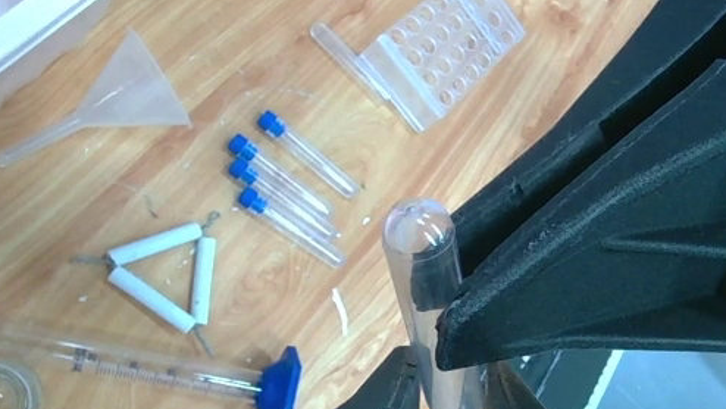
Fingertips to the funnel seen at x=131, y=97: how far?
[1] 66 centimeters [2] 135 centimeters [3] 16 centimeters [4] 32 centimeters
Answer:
4
